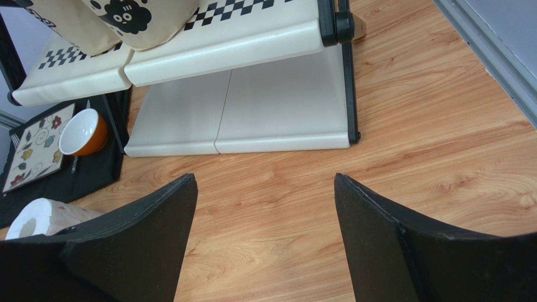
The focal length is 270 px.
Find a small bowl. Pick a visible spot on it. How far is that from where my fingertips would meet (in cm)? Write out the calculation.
Where the fingertips would meet: at (264, 181), depth ≈ 14.9 cm
Small bowl: at (82, 132), depth ≈ 63.1 cm
Forward = object depth − fingertip depth = 63.1 − 14.9 = 48.2 cm
Right of the fingertips ≈ -42.9 cm
Down from the fingertips ≈ -5.9 cm
Straight-line distance = √(forward² + right² + down²) = √(48.2² + (-42.9)² + (-5.9)²) = 64.8 cm
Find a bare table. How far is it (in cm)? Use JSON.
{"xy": [264, 188], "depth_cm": 43.7}
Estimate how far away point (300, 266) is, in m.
0.367
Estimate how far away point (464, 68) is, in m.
0.395
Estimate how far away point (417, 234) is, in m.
0.066
